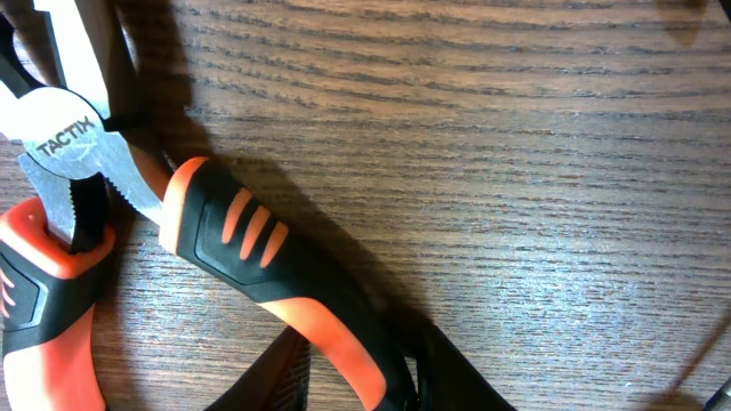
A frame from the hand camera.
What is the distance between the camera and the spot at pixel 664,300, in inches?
approx. 3.6 inches

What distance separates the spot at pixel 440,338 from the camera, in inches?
approx. 3.2 inches

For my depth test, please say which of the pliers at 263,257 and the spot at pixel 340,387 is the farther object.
the spot at pixel 340,387

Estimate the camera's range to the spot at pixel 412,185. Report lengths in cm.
approx. 8.1 centimetres

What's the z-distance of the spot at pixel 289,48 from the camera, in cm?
approx. 7.1 centimetres

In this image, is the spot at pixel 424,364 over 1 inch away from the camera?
yes

